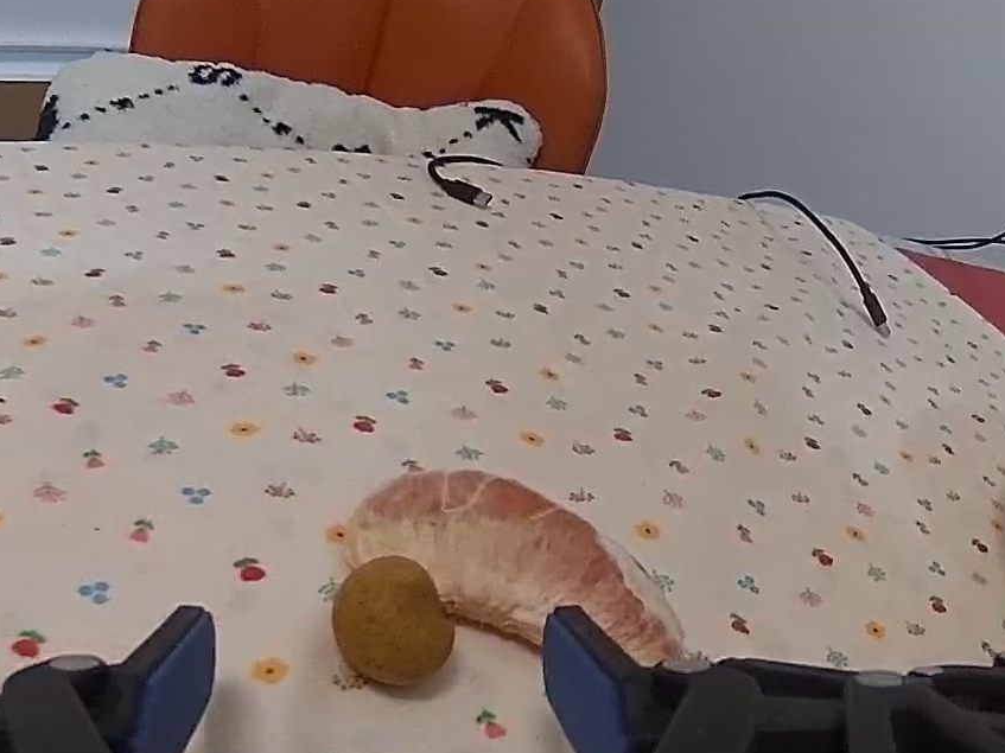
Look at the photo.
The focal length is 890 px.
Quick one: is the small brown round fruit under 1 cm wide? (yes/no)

no

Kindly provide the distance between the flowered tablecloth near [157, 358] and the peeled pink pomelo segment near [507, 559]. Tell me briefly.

About 13.6 cm apart.

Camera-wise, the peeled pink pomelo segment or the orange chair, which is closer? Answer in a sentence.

The peeled pink pomelo segment is closer to the camera.

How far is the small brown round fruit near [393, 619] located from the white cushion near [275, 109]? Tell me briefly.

It's about 69.8 cm.

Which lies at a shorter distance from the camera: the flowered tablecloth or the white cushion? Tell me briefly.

Should be the flowered tablecloth.

